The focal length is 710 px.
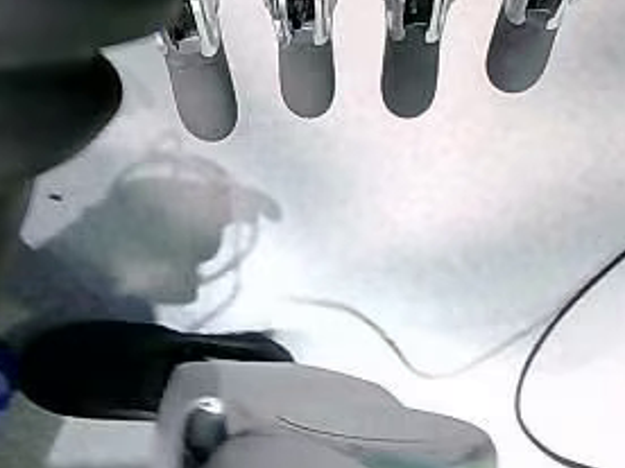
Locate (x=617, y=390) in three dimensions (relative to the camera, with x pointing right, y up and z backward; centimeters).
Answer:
(27.8, -14.2, -63.7)

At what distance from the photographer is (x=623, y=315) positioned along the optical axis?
0.64 metres

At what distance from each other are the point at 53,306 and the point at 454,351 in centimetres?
34.0

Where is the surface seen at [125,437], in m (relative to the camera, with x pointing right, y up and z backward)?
(-0.149, -0.163, -0.573)

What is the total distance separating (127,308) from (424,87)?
1.491 ft

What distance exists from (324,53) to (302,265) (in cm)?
42.9

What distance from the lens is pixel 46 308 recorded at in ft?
1.95

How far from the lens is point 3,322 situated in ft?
1.94

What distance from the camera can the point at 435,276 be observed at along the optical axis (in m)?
0.62

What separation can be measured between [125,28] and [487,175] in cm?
60.3

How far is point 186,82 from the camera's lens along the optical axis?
16.5 cm

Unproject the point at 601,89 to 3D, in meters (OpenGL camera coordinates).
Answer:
(0.263, 0.132, -0.650)

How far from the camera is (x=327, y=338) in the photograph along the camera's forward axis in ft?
2.01

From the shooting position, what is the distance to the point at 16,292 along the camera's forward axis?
1.947ft

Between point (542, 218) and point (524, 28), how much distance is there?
0.50 m

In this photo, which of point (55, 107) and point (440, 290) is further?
point (440, 290)

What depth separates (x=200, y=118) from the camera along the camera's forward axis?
0.575 feet

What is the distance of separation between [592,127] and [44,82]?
2.152 feet

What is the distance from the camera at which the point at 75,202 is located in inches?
23.63
